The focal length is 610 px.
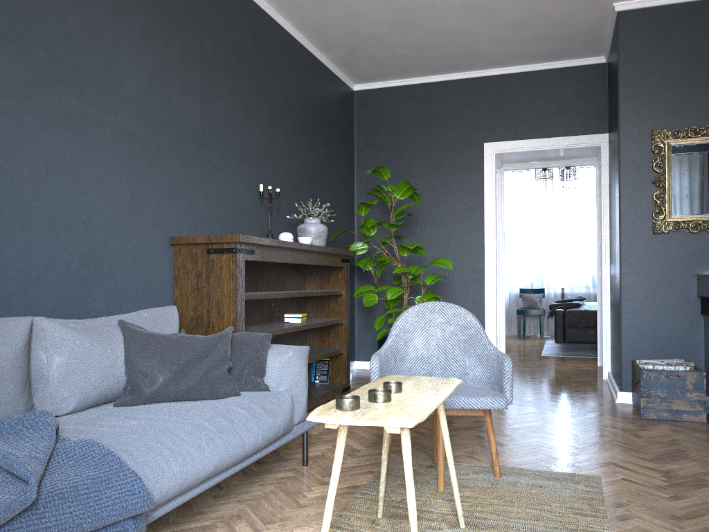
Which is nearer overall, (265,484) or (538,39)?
(265,484)

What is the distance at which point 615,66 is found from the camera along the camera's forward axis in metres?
4.88

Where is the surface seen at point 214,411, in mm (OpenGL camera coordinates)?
(-551, -532, -2414)

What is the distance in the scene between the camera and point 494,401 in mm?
2678

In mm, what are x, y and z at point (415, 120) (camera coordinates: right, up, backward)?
(630, 1599, -6309)

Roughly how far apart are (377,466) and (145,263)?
5.26ft

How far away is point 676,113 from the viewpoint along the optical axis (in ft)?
14.8

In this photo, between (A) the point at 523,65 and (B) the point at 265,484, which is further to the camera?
(A) the point at 523,65

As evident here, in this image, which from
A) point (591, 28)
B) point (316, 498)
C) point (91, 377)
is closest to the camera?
point (91, 377)

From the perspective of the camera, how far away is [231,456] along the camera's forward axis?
222cm

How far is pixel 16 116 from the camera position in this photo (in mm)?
2507

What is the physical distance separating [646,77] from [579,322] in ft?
11.9

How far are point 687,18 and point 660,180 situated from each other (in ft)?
3.93

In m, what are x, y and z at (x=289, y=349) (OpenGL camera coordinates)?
(-0.32, -0.36, -2.98)

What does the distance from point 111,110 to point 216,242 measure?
85 cm

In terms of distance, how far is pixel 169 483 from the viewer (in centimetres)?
188

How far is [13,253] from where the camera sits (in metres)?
2.49

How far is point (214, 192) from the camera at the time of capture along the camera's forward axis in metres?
3.92

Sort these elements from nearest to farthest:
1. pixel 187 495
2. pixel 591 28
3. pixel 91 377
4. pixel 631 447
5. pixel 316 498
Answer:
pixel 187 495 → pixel 91 377 → pixel 316 498 → pixel 631 447 → pixel 591 28

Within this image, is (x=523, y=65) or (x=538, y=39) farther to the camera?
(x=523, y=65)

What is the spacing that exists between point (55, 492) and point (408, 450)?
0.91 meters

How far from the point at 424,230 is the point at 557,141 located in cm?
152

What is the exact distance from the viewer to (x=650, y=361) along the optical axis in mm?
4280
